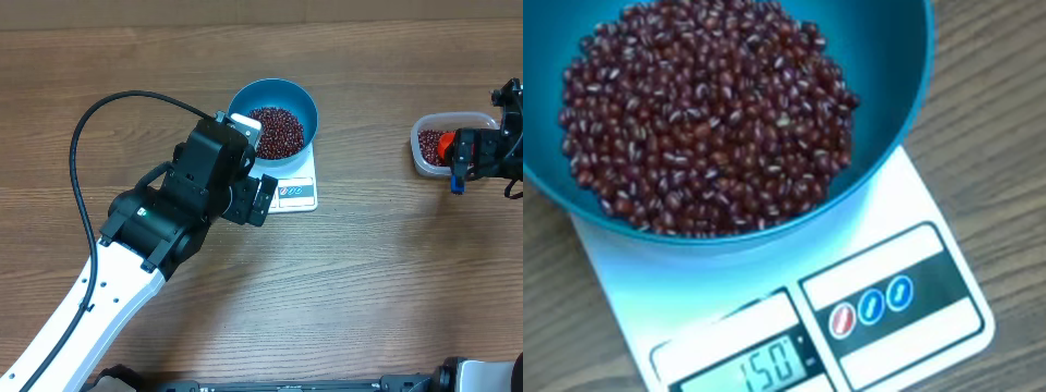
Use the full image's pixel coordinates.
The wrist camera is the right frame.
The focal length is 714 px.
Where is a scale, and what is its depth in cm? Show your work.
Location: (664, 308)
Edges: (633, 356), (937, 209)
Span in the image = sqrt((937 - 633)**2 + (356 - 209)**2) = 338 px
Real span ~ 15.2 cm
Distance = focal length * real span / span in the image = 714 * 15.2 / 338 = 32.1 cm
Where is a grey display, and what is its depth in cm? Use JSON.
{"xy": [752, 373], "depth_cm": 31.2}
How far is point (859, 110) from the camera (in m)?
0.308
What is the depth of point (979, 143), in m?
0.353
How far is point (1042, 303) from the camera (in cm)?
33.2
